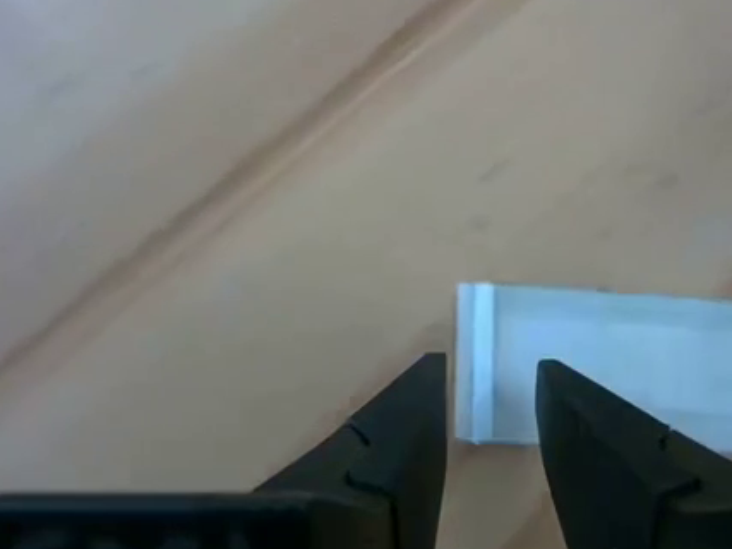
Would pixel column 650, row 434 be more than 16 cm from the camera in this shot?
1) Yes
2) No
2
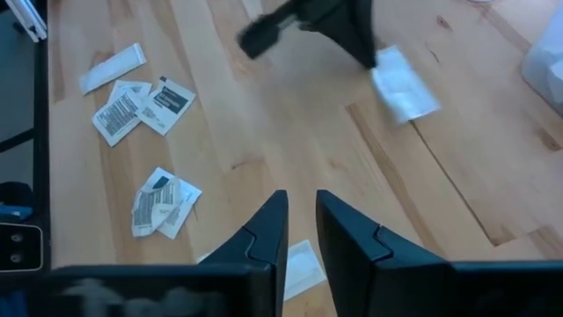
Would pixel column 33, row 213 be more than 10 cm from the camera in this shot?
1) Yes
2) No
1
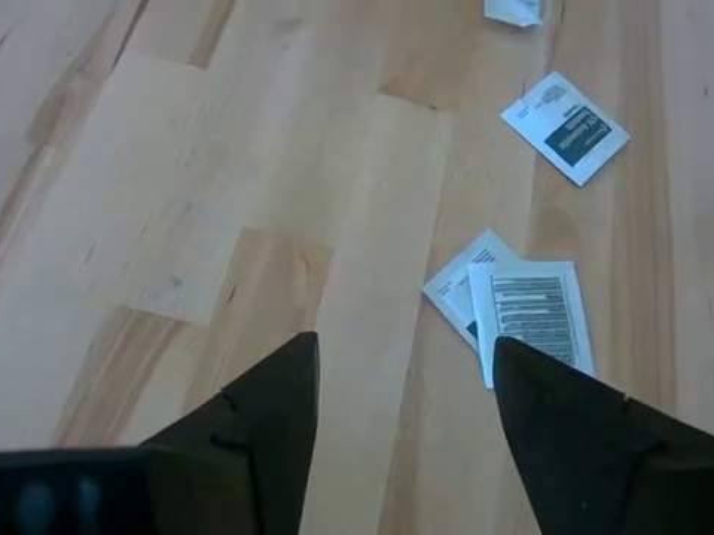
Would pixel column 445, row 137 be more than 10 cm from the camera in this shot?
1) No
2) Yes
2
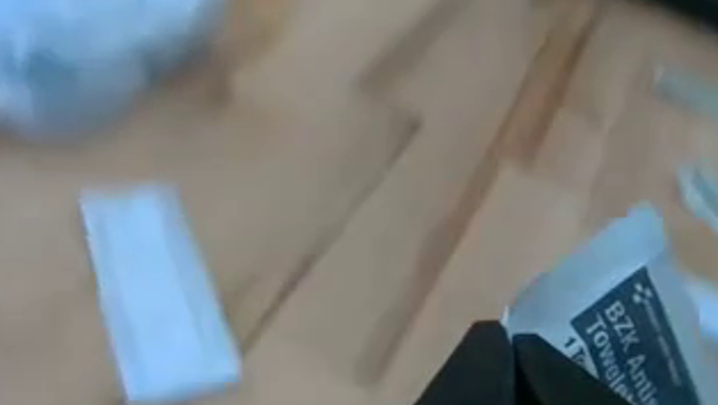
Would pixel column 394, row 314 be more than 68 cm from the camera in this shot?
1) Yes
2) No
2
